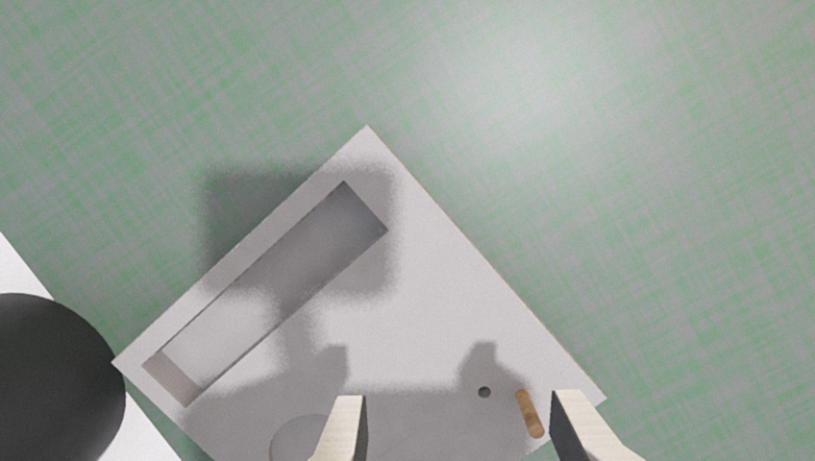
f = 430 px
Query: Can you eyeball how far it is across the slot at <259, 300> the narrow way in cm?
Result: 2.3 centimetres
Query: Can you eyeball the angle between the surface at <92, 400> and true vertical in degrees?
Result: 6 deg
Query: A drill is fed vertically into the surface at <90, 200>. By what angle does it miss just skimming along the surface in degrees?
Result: 90 deg
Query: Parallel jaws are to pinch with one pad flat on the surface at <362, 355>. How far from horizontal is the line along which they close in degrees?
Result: 90 deg
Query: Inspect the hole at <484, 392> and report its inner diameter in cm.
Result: 0.5 centimetres
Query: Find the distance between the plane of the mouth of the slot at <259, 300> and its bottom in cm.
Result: 1.3 centimetres
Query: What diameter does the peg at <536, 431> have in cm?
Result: 0.5 centimetres
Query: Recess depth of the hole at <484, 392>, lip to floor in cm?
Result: 0.5 centimetres
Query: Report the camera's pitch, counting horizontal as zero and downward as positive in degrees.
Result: 79 deg
